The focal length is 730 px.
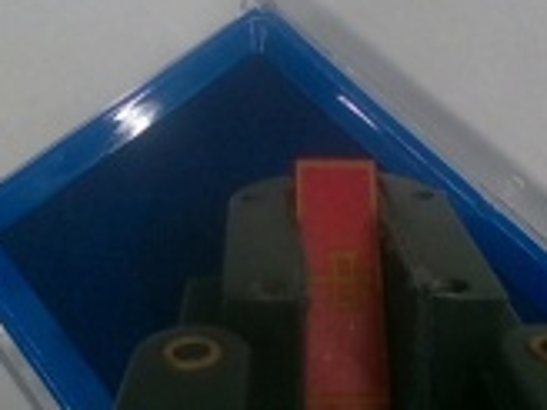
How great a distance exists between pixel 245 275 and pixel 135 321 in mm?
54

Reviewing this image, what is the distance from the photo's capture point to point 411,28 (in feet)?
0.58

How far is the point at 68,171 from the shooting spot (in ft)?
0.46

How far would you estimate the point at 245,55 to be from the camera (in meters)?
0.15

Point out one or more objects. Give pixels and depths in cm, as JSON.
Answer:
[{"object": "flat red card", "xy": [345, 281], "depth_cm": 9.3}]

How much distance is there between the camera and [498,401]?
69 mm

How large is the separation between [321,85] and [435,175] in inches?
1.18

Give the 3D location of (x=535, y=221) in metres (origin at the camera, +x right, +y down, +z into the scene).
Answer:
(0.055, 0.003, 0.153)

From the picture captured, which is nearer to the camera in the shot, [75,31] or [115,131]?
[115,131]

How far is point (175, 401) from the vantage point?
64 millimetres

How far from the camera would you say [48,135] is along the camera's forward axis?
16.5cm

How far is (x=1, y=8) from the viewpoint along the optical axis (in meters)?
0.18

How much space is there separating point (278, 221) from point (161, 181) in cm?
5.2

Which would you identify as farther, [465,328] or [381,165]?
[381,165]

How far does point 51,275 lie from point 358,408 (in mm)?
70

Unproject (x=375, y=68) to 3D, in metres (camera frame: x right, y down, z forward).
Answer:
(0.024, -0.032, 0.171)

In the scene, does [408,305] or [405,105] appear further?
[405,105]

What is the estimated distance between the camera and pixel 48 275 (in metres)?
0.13
